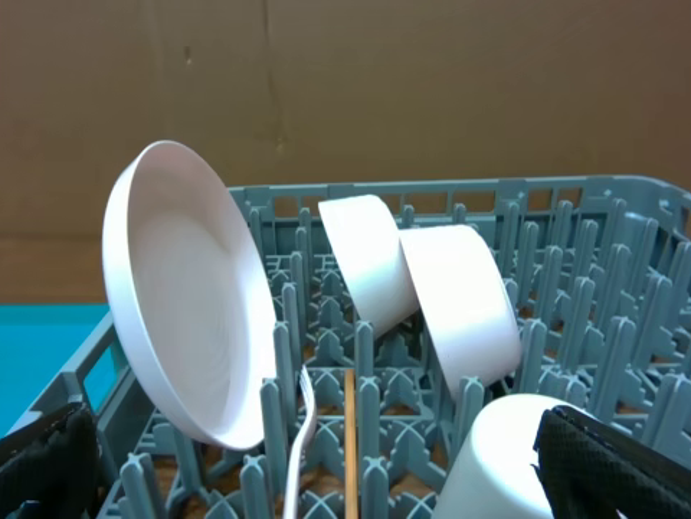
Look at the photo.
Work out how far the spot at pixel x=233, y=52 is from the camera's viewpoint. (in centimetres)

around 54.2 centimetres

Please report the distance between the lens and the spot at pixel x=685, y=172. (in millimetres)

around 563 millimetres

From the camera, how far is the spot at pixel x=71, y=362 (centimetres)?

around 24.8 centimetres

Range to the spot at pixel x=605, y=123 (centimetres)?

around 54.7 centimetres

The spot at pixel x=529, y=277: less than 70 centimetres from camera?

yes

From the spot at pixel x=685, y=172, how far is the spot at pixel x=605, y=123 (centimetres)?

around 11.5 centimetres

